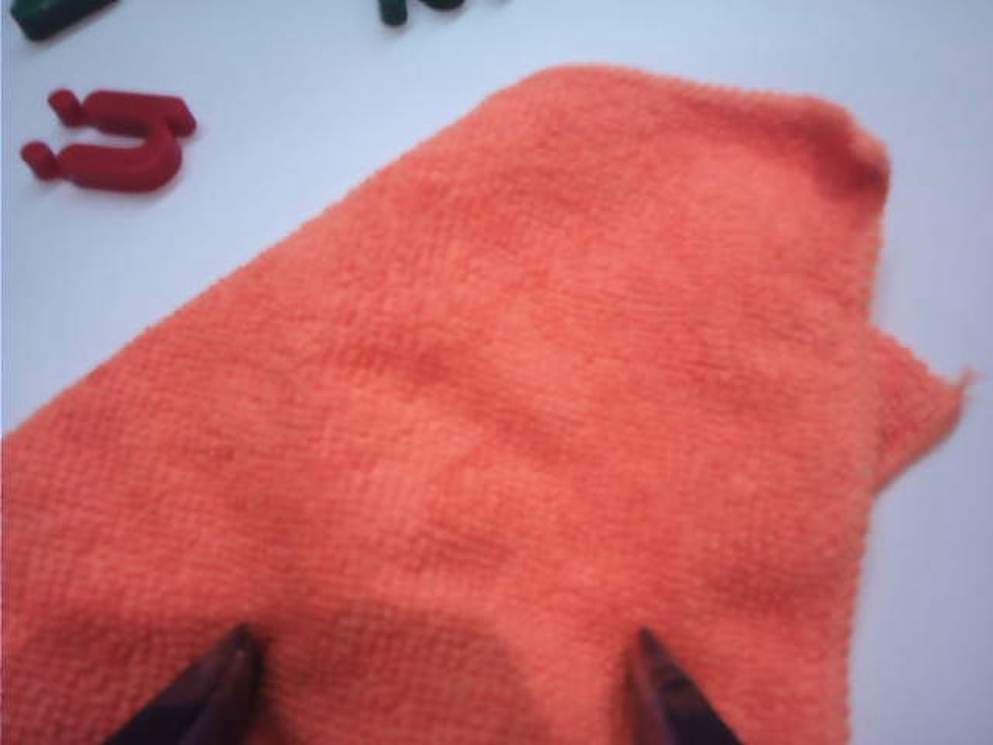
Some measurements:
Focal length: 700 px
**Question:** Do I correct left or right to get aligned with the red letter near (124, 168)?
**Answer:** For the red letter near (124, 168), it's left.

